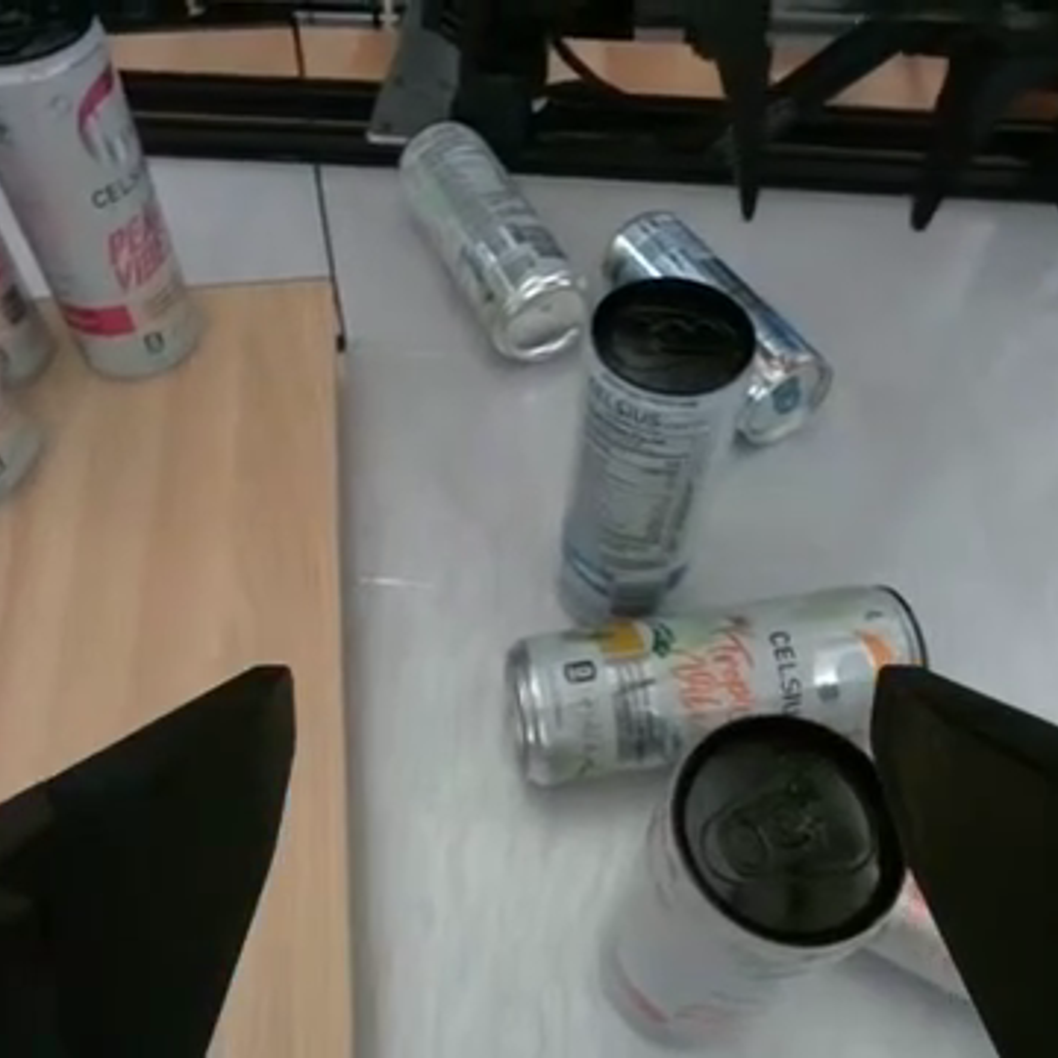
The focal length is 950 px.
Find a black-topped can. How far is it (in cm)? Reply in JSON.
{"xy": [762, 886], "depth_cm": 21.0}
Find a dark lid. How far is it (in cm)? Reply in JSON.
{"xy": [783, 818], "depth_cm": 21.8}
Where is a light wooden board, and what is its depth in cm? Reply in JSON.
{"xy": [63, 606], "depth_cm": 37.6}
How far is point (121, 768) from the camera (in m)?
0.077
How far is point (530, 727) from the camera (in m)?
0.349
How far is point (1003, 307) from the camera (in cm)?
54.7
